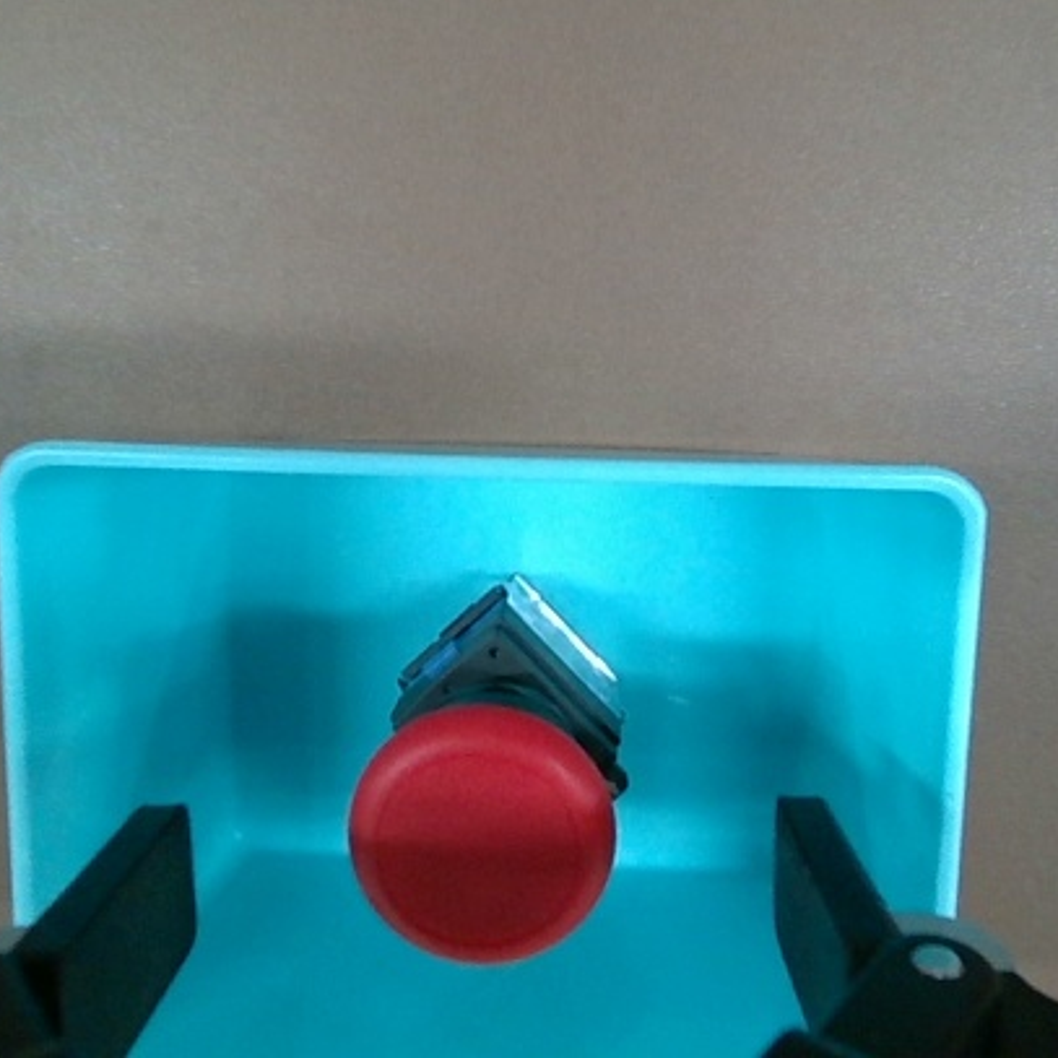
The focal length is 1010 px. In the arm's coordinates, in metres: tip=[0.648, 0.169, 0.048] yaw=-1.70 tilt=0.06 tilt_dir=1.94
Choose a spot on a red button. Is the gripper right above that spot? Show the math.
Red button: at (482, 835)
Going straight down, the gripper lands at: (488, 826)
Offset right in the picture ≈ 0.003 m
Offset up in the picture ≈ 0.009 m
Picture right, in the arm's axes = (cos(yaw), sin(yaw)) = (cos(-1.70), sin(-1.70)) = (-0.129, -0.992)
Picture up, in the arm's axes = (-sin(yaw), cos(yaw)) = (0.992, -0.129)
Move = offset right × picture right + offset up × picture up = 0.003 × (-0.129, -0.992) + 0.009 × (0.992, -0.129) = (0.009, -0.004) m
Goal = tip + move = (0.648, 0.169) + (0.009, -0.004) = (0.657, 0.165) m
Length of the move = √(0.009² + (-0.004)²) = 0.010 m
Lined up (within 0.02 m)? 0.010 < 0.02, so yes
